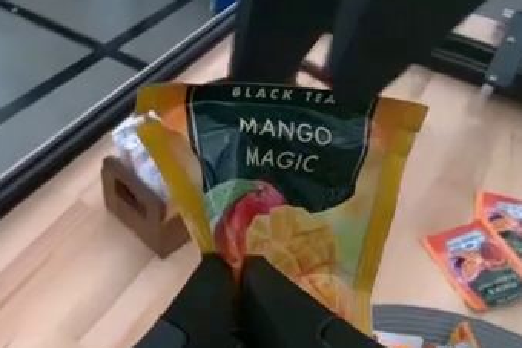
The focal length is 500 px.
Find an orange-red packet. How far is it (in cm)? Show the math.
Position in the image: (490, 278)
Edge pixels: (454, 229), (509, 299)
Apparent span = sqrt((509 - 454)^2 + (299 - 229)^2) = 89 px
Real span: about 7.1 cm
Distance from the camera = focal length * real span / apparent span = 500 * 7.1 / 89 = 39.9 cm
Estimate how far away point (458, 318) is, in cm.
38.2
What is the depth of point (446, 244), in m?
0.428
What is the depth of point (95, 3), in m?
2.475
